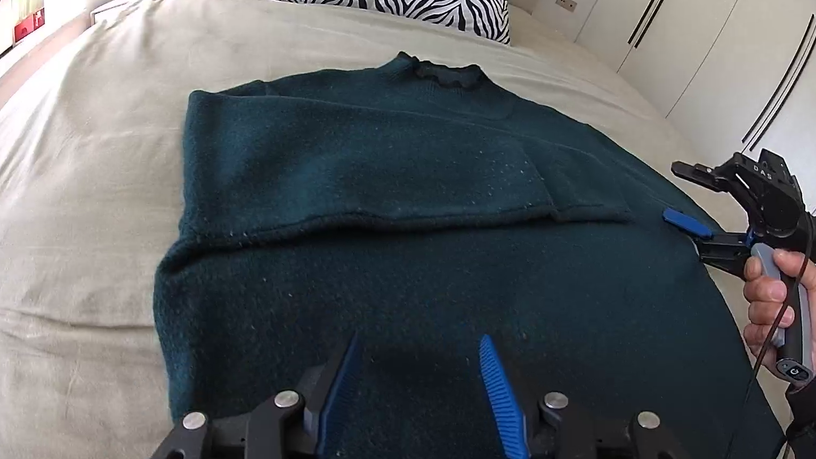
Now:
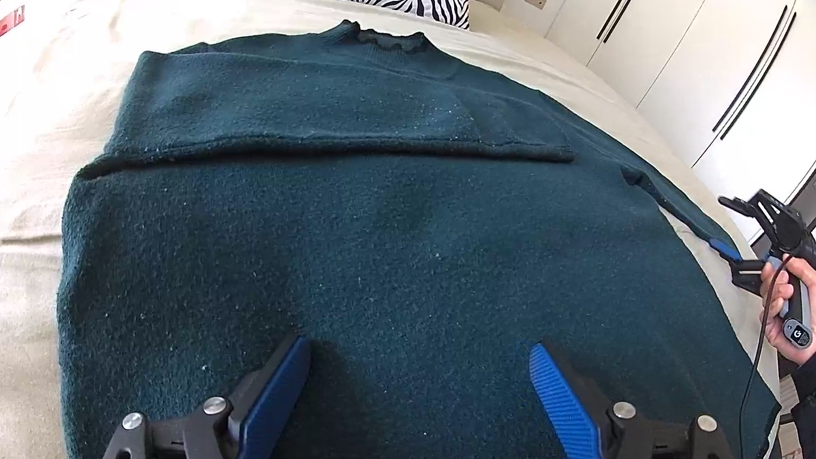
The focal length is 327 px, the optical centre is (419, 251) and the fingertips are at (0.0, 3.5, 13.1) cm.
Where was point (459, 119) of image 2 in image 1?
[531, 182]
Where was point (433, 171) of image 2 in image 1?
[513, 246]
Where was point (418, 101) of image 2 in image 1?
[488, 157]
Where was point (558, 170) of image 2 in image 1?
[617, 230]
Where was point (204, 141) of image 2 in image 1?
[294, 222]
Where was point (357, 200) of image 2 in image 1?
[454, 284]
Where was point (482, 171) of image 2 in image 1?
[553, 240]
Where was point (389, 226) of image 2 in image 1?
[484, 310]
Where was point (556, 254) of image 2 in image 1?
[616, 326]
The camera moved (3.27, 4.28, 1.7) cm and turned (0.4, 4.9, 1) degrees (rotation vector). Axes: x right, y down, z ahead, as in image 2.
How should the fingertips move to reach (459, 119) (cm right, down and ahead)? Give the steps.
In image 1: (531, 182)
Lens distortion: small
With the camera's turn undone = (531, 182) rotated by (-0.4, -4.9, -1) degrees = (499, 184)
Parallax in y = 184 - 119 = 65 px
Pixels from centre = 184 - 251 = -67 px
Depth = (focal length * move down - pixels from centre * move ahead) / parallax = (327 * 4.28 - (-67) * 1.7) / 65 = (1399.56 - (-113.9)) / 65 = 1513.46 / 65 = 23.3 cm
Right of the camera ~ 3.0 cm
Down from the camera ~ -10.0 cm
From the fingertips = (right, down, depth) - fingertips = (3.0, -10.0, 23.3) - (0.0, 3.5, 13.1) = (3.0, -13.5, 10.2) cm
Between the fingers? no
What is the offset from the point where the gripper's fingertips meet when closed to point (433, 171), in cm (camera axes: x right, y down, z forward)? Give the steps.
In image 1: (513, 246)
Lens distortion: small
With the camera's turn undone = (513, 246) rotated by (-0.4, -4.9, -1) degrees = (483, 247)
Parallax in y = 247 - 171 = 76 px
Pixels from centre = 247 - 251 = -4 px
Depth = (focal length * move down - pixels from centre * move ahead) / parallax = (327 * 4.28 - (-4) * 1.7) / 76 = (1399.56 - (-6.8)) / 76 = 1406.36 / 76 = 18.5 cm
Right of the camera = (x - centre x) * depth / focal length = (433 - 419) * 18.5 / 327 = 0.8 cm
Down from the camera = (y - centre y) * depth / focal length = (171 - 251) * 18.5 / 327 = -4.5 cm
From the fingertips = (right, down, depth) - fingertips = (0.8, -4.5, 18.5) - (0.0, 3.5, 13.1) = (0.8, -8.0, 5.4) cm
Between the fingers? no
